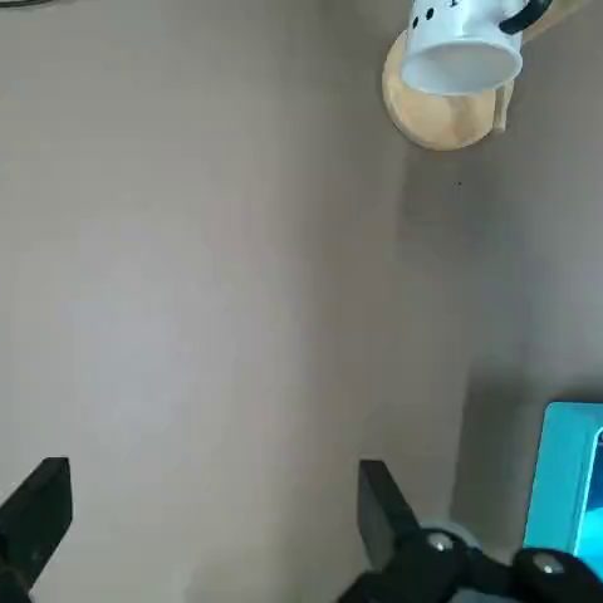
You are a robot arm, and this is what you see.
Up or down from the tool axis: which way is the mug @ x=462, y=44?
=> up
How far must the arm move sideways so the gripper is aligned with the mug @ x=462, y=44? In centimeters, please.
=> right 17.2cm
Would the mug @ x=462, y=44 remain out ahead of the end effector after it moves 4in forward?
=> yes
